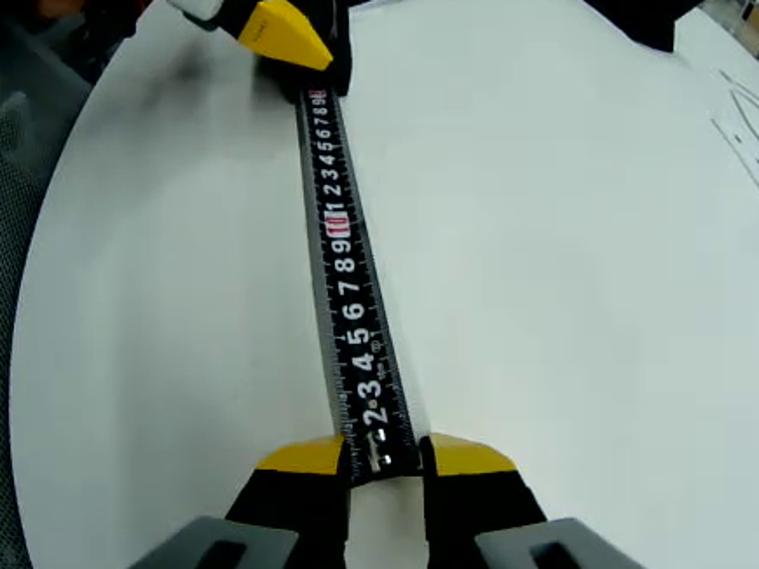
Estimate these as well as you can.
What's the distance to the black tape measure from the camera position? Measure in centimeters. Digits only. 13
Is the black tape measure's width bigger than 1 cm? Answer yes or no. yes
